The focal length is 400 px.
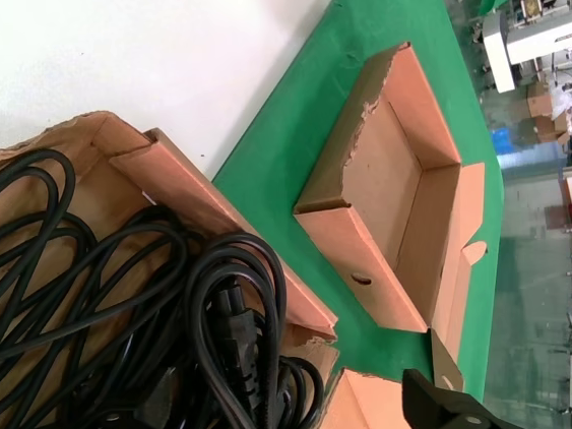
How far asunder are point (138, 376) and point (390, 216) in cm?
37.2

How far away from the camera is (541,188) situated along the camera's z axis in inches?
189.97

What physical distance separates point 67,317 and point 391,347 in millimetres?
348

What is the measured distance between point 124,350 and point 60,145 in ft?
0.343

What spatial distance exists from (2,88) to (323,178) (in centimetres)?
22.5

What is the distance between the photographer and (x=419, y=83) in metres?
0.491

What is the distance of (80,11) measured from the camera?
23.2cm

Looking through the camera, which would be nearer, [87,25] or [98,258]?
[98,258]

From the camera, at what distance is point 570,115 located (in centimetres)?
469.7

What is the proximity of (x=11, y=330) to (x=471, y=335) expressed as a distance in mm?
703

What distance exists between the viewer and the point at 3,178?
15.9 centimetres

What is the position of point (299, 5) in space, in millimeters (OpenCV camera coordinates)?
(14, -221, 426)

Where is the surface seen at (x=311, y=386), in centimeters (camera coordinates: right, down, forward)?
(1.8, 12.2, 27.8)

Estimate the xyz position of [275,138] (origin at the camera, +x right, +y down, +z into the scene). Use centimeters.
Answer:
(-0.9, -6.4, 33.8)

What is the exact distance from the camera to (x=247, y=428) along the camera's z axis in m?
0.201

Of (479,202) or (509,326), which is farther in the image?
(509,326)

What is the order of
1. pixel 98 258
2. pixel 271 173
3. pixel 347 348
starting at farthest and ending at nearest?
pixel 347 348
pixel 271 173
pixel 98 258

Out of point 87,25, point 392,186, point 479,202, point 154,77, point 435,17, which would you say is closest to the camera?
point 87,25

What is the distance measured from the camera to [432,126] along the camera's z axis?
529 mm

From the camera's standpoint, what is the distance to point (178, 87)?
0.281 meters

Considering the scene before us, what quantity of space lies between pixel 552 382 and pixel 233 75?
16.503 feet

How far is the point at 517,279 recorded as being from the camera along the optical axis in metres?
3.720

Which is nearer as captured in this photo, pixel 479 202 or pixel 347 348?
pixel 347 348
